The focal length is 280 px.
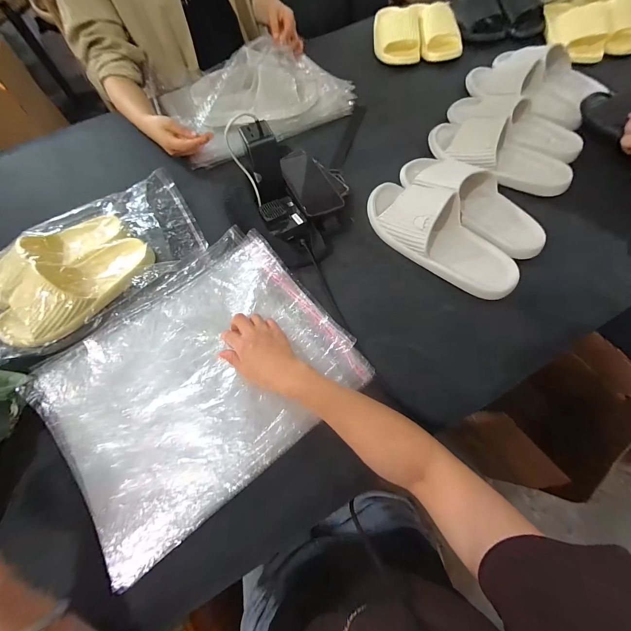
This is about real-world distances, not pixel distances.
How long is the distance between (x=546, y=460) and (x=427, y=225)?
2.257 feet

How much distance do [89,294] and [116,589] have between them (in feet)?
1.316

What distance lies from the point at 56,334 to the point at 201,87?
0.663 m

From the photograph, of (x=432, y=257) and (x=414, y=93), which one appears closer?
(x=432, y=257)

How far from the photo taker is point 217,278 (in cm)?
47.5

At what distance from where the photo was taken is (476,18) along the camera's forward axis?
76.6 centimetres

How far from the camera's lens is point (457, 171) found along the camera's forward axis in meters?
0.500

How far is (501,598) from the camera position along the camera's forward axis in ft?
0.716

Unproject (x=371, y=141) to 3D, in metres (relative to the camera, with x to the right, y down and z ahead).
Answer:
(0.122, -0.377, 0.607)

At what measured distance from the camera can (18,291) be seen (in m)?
0.462

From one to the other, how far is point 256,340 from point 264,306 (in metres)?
0.095

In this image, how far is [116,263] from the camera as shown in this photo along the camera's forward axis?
49.8 centimetres

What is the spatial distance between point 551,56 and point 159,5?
0.947m

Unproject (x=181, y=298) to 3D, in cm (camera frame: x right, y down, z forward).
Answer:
(-22.3, -2.8, 46.6)

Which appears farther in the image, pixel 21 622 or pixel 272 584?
pixel 272 584

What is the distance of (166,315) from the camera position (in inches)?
17.97

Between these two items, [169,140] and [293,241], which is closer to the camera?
[293,241]

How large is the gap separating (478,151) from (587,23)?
1.919ft

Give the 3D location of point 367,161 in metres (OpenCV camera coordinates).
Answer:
(0.111, -0.326, 0.593)

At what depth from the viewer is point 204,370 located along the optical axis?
16.45 inches

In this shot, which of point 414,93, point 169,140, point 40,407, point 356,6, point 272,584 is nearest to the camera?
point 40,407

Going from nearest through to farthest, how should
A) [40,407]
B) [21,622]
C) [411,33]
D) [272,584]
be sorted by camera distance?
[21,622] < [40,407] < [272,584] < [411,33]

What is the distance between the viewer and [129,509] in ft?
1.137
